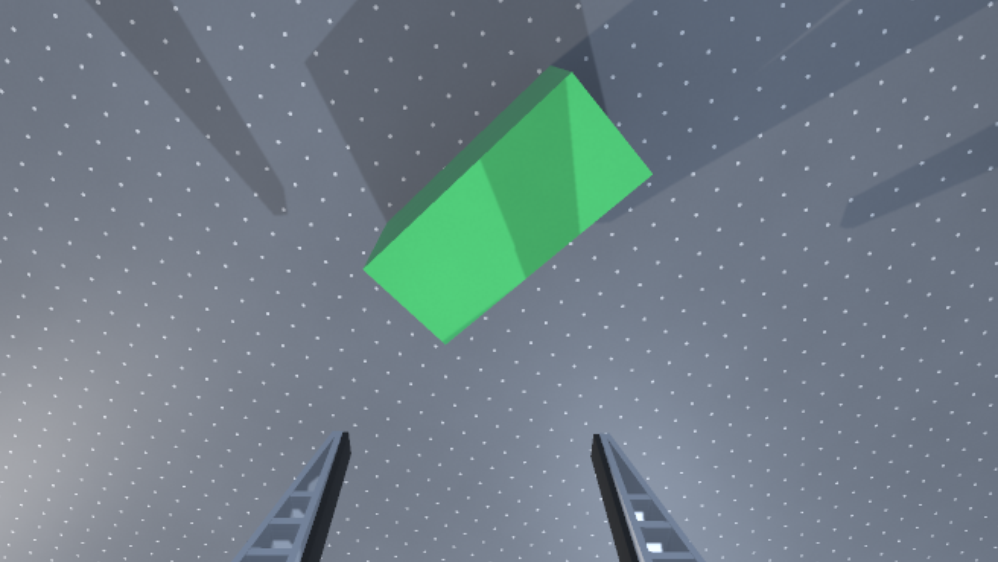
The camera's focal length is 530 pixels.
is the spot at [239, 75] on the gripper's right side
no
In the wrist view, how should the gripper be shifted to sit in line with the block?
right: 0.8 centimetres, then up: 6.0 centimetres
With respect to the gripper, is the spot at [677, 419] located on the left or on the right?
right
What planar nudge makes the fingers point straight at the spot at [454, 529]?
left: 0.7 centimetres, then down: 8.1 centimetres
What advance is still needed to bring the fingertips level with the spot at [239, 75]?
4.5 centimetres
